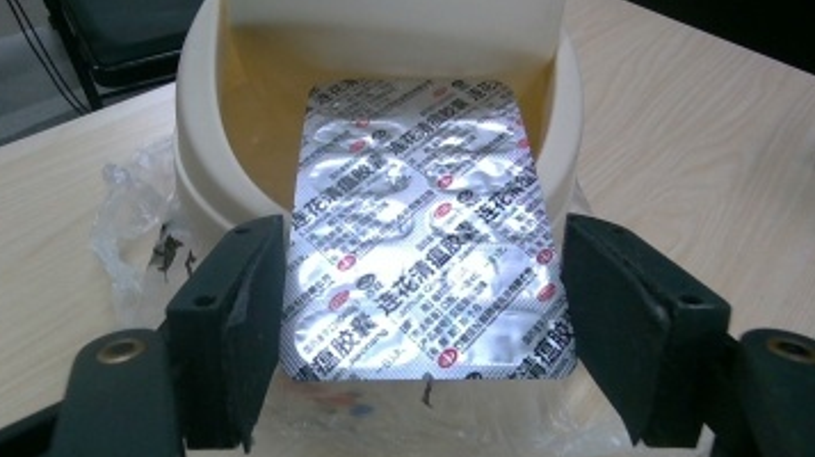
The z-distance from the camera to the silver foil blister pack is 9.3 centimetres.
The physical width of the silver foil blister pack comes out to 5.1 centimetres.
